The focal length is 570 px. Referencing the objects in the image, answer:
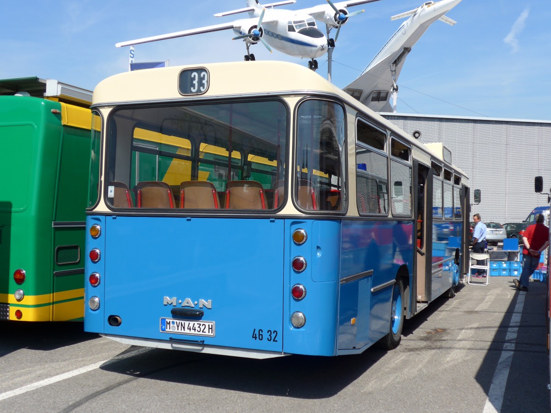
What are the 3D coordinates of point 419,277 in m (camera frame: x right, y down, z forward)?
(2.21, 1.09, 8.77)

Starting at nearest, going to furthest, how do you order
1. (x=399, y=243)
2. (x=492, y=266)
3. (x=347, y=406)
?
(x=347, y=406)
(x=399, y=243)
(x=492, y=266)

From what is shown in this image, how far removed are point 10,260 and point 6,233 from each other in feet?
1.04

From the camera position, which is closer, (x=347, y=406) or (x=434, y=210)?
(x=347, y=406)

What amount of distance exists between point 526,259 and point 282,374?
9.17m

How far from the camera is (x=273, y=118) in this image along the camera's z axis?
4883 millimetres

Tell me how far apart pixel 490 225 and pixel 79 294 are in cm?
2917

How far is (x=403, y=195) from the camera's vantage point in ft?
23.2

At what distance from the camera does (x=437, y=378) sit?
18.8ft

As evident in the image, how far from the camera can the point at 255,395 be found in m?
5.04

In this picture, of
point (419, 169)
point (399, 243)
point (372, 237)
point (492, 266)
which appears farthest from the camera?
point (492, 266)

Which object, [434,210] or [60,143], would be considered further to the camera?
[434,210]

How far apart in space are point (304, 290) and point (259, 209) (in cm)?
79

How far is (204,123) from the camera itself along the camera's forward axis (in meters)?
5.24

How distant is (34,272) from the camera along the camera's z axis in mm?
6273

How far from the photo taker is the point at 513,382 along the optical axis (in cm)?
568

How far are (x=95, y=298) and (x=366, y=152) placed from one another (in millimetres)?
2970

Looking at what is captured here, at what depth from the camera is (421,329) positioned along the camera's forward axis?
333 inches

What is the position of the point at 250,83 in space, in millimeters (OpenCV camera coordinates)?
(-219, -1061, 4926)

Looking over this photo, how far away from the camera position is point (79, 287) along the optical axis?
6867mm

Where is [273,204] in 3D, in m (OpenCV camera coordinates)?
(-0.02, -0.02, 4.86)

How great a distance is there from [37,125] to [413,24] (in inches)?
2632

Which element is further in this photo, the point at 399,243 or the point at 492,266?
the point at 492,266
